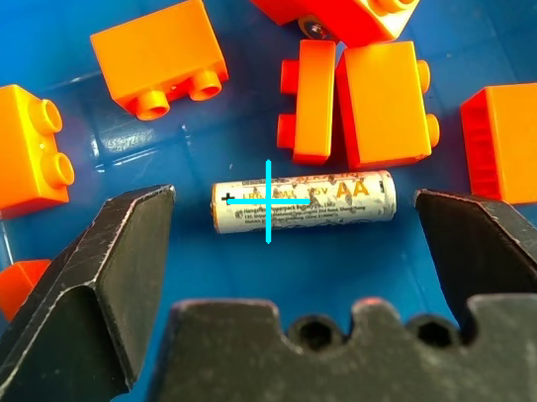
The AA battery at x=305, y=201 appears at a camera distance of 101 mm.
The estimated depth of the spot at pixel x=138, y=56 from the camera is 100 mm.
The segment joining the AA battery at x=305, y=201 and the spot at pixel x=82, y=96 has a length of 75 mm.
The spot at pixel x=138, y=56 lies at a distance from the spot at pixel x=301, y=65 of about 43 mm.
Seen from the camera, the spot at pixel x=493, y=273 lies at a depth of 73 mm.
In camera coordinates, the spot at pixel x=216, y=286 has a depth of 111 mm.
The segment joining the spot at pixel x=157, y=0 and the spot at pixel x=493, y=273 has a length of 118 mm.
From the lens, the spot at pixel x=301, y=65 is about 102 mm away.
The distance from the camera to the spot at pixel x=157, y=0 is 119 mm.
